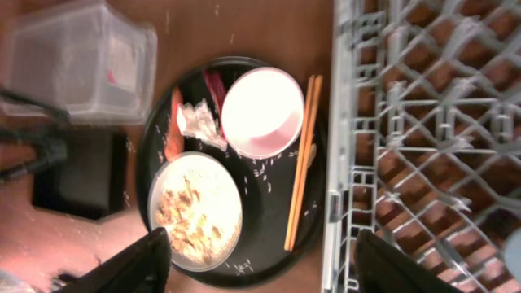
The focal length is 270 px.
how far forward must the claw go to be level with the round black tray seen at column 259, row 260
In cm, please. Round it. 21
